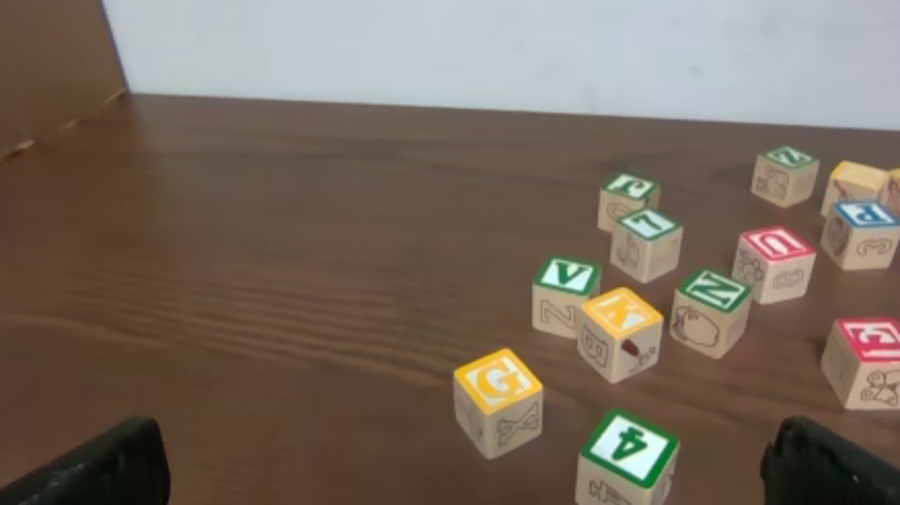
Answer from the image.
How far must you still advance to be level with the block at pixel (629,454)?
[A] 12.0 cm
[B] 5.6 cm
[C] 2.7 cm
[A] 12.0 cm
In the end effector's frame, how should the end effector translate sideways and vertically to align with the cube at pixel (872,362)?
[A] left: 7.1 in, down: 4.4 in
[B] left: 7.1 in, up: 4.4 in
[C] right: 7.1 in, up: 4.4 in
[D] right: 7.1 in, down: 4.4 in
[D] right: 7.1 in, down: 4.4 in
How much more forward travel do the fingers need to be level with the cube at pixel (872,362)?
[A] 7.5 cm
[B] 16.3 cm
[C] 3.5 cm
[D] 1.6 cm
[B] 16.3 cm
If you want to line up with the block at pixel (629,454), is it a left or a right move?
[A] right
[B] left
[A] right
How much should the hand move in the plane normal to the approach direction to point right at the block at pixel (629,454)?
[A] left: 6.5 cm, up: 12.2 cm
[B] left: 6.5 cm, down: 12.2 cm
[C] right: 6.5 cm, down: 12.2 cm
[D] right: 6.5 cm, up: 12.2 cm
[C] right: 6.5 cm, down: 12.2 cm
